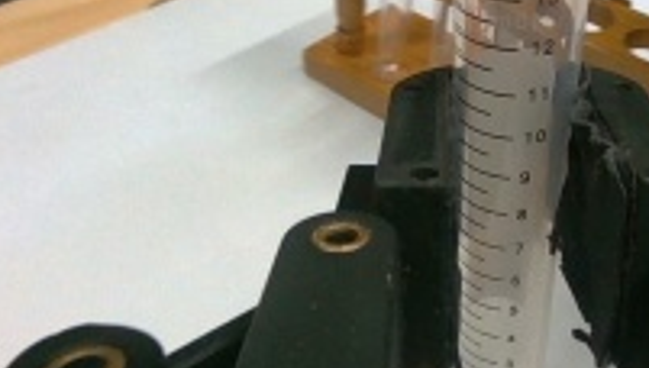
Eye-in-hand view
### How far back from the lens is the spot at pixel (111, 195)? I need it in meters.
0.309m

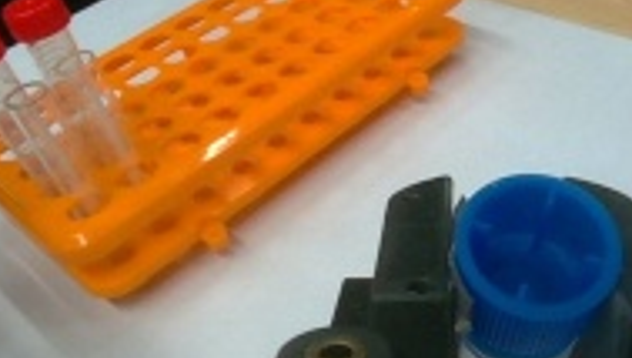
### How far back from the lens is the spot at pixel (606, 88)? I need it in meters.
0.360m

